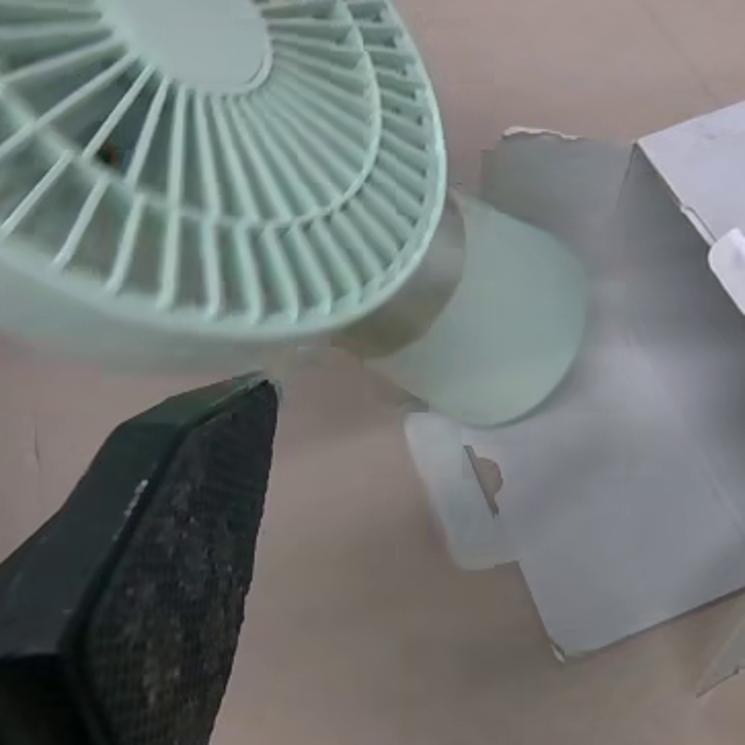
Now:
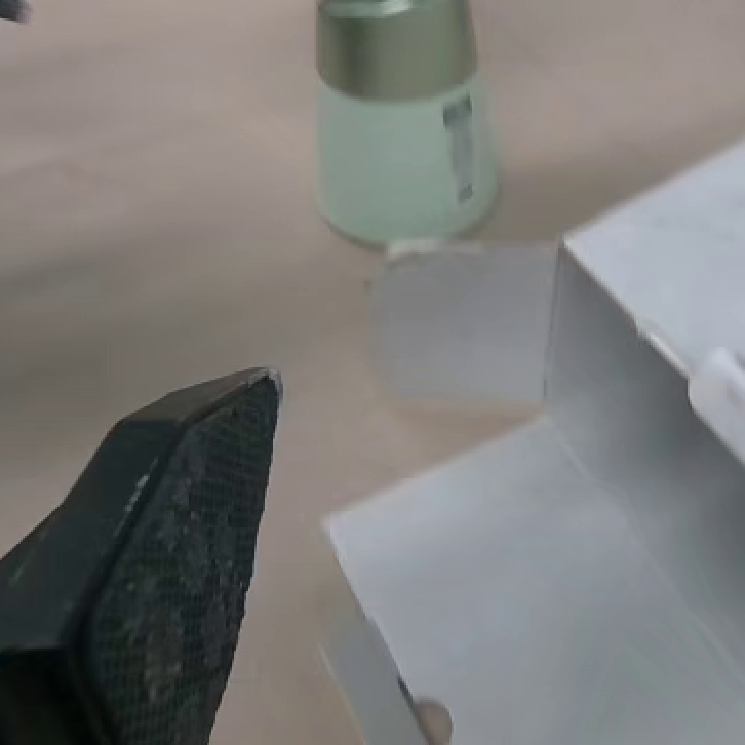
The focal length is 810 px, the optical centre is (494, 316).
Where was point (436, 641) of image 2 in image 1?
[497, 422]
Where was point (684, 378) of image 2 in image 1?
[707, 245]
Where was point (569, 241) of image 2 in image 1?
[641, 140]
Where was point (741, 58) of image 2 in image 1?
out of view
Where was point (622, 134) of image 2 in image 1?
[701, 72]
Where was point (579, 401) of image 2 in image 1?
[628, 276]
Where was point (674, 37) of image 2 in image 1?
out of view
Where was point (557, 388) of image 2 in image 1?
[612, 263]
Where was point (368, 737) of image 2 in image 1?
[442, 474]
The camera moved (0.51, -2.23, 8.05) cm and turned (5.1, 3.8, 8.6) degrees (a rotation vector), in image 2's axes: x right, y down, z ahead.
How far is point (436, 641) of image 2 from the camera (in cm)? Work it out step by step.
In image 1: (497, 422)
Lens distortion: small
Corrected for the turn = (497, 422) rotated by (-5.1, -3.8, -8.6) degrees = (465, 499)
Parallax in y = 499 - 641 = -142 px
Pixels from centre = 499 - 316 = 183 px
Depth = (focal length * move down - pixels from centre * move ahead) / parallax = (810 * (-2.23) - 183 * 8.05) / (-142) = (-1806.3 - 1473.15) / (-142) = -3279.45 / (-142) = 23.1 cm
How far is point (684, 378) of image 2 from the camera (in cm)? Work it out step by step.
In image 1: (707, 245)
Lens distortion: small
Corrected for the turn = (707, 245) rotated by (-5.1, -3.8, -8.6) degrees = (642, 291)
Parallax in y = 291 - 378 = -87 px
Pixels from centre = 291 - 316 = -25 px
Depth = (focal length * move down - pixels from centre * move ahead) / parallax = (810 * (-2.23) - (-25) * 8.05) / (-87) = (-1806.3 - (-201.25)) / (-87) = -1605.05 / (-87) = 18.4 cm
